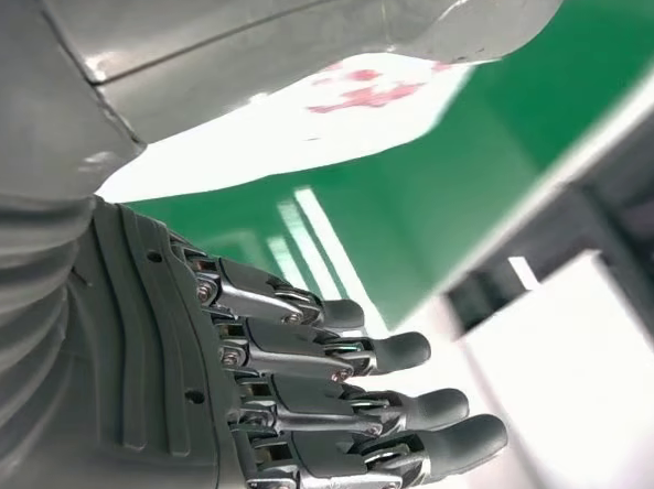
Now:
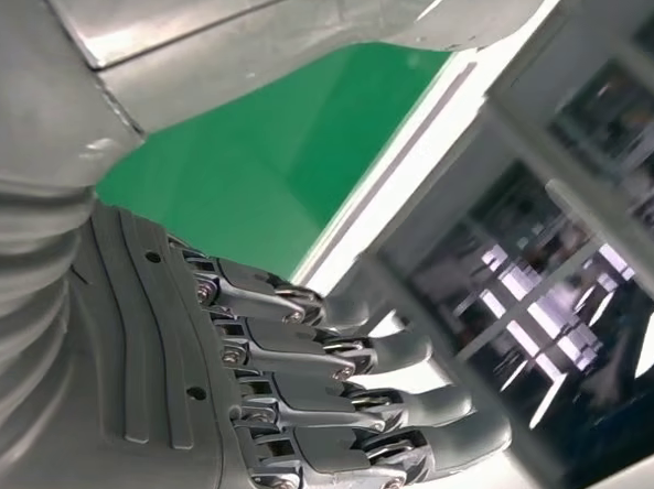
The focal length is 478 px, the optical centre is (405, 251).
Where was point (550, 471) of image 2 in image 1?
out of view
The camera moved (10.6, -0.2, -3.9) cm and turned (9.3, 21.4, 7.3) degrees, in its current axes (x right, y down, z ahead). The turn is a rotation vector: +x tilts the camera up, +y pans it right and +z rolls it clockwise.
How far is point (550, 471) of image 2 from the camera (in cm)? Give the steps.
Match in image 1: out of view, so can't triangulate
Depth by eye ≈ 302.7 cm
